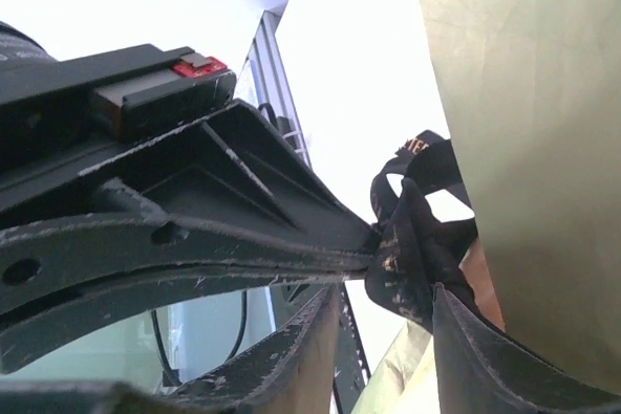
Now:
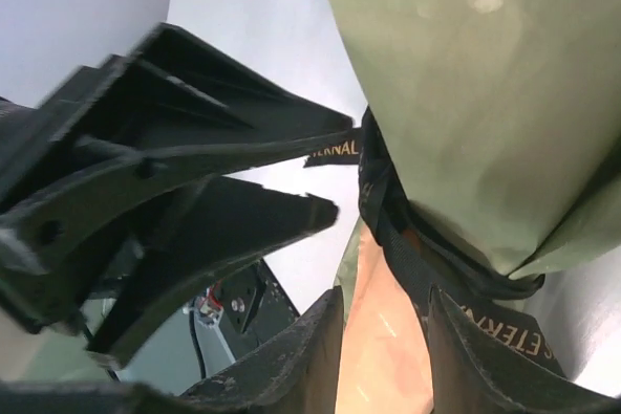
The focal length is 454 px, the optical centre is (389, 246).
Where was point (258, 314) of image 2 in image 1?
[309, 287]
